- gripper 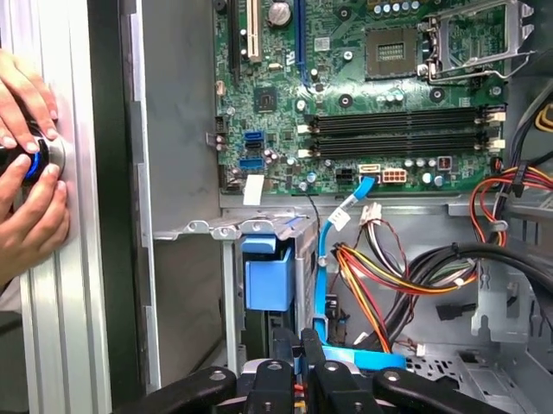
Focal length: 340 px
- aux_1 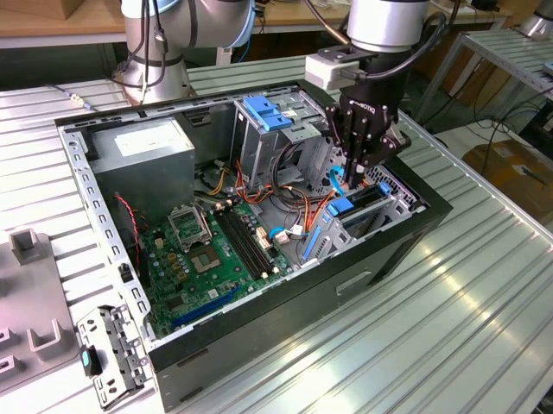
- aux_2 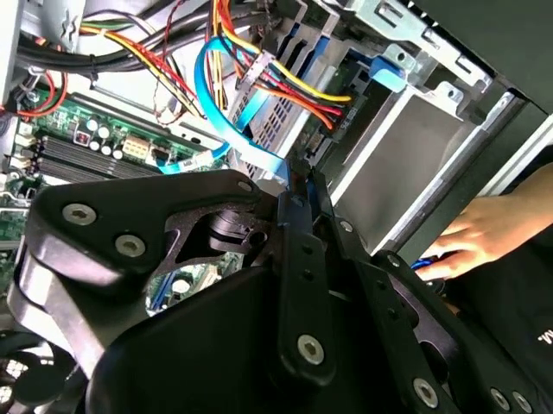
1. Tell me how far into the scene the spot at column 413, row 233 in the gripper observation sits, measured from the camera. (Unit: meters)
The range from the camera to the spot at column 413, row 233 in the gripper observation is 0.307 m.
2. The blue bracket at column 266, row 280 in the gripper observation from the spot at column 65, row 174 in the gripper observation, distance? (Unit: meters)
Between the blue bracket at column 266, row 280 in the gripper observation and the spot at column 65, row 174 in the gripper observation, the distance is 0.328 m.
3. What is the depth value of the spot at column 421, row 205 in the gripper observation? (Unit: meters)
The distance from the camera to the spot at column 421, row 205 in the gripper observation is 0.302 m.
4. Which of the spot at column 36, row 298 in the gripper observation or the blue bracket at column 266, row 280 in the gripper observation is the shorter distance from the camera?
The spot at column 36, row 298 in the gripper observation and the blue bracket at column 266, row 280 in the gripper observation differ in depth, and the closer of them is the blue bracket at column 266, row 280 in the gripper observation.
